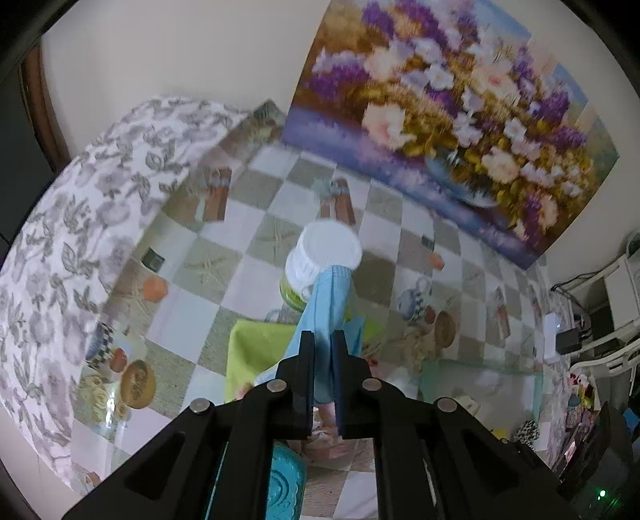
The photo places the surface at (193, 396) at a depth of 0.196 m.
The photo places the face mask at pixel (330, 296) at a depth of 0.134 m.
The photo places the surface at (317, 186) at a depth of 0.345 m.
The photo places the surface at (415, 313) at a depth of 0.298 m.
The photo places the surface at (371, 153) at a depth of 0.351 m.
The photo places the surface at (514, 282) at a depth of 0.390 m.
